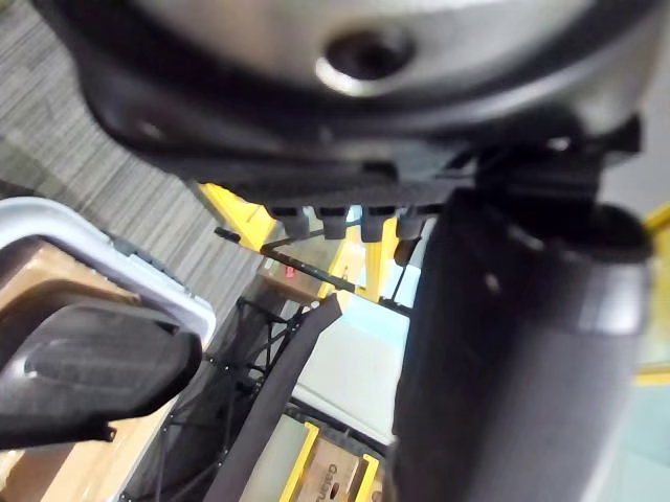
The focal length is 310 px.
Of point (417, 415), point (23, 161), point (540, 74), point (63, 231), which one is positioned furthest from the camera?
point (23, 161)

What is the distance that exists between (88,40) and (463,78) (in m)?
0.05

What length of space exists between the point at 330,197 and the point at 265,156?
0.02 m

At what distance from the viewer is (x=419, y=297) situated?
6.1 centimetres

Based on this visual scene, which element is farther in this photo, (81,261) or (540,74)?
(81,261)

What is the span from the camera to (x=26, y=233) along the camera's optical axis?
30.4cm

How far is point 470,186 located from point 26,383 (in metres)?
0.49

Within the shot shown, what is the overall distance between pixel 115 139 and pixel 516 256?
65 mm

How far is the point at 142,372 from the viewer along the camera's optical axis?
46.1 centimetres

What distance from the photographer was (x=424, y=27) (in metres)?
0.04

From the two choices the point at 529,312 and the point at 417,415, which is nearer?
the point at 529,312

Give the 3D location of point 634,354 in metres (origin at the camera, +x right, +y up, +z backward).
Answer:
(0.038, -0.011, -0.042)

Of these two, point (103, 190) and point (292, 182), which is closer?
point (292, 182)

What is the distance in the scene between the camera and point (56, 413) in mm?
377

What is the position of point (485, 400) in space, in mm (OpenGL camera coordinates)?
(21, -20, -48)

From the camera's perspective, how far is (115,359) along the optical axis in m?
0.42

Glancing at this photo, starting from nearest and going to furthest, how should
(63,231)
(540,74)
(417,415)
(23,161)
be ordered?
(540,74)
(417,415)
(63,231)
(23,161)

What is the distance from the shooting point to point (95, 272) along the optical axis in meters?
0.39

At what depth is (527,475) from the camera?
47mm

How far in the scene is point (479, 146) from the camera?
0.156 feet

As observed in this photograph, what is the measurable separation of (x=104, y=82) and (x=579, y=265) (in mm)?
68

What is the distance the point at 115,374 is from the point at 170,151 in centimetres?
50.5

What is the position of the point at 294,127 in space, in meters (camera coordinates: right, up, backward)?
(-0.008, 0.021, -0.046)
